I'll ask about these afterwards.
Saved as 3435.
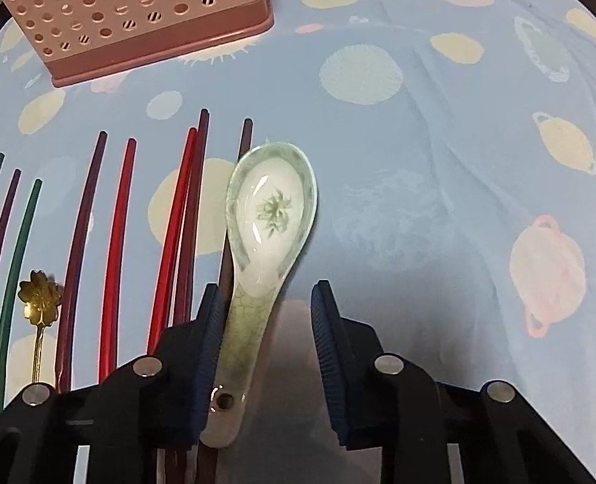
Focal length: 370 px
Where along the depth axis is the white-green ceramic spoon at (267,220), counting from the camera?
15.4 centimeters
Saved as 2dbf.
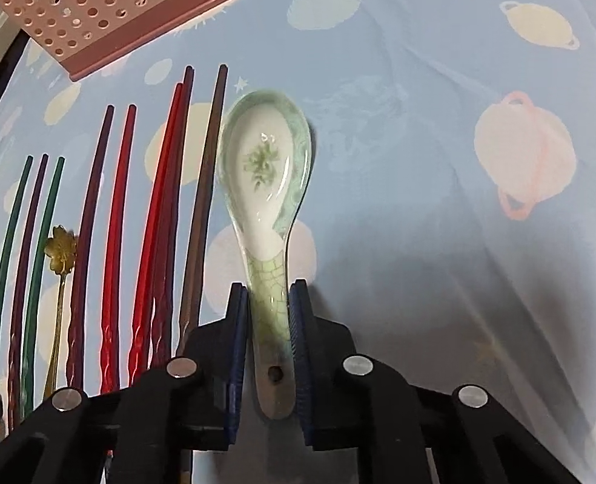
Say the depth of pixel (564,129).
11.2 centimeters
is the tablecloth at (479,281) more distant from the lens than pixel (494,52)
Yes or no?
No
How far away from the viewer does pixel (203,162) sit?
17.0 centimeters
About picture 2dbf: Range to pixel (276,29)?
19.0 centimeters
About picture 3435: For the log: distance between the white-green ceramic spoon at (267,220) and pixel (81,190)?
11.3 centimeters
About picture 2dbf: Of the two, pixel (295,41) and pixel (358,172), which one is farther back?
Pixel (295,41)
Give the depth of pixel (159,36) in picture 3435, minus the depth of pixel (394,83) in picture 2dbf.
6.6 centimeters
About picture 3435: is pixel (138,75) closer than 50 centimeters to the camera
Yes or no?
Yes
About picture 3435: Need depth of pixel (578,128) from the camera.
15.8 centimeters
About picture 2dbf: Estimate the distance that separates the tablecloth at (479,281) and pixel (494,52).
10.3 centimeters
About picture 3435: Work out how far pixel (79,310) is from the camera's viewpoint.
15.0 centimeters
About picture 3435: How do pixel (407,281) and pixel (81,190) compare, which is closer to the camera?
Pixel (407,281)
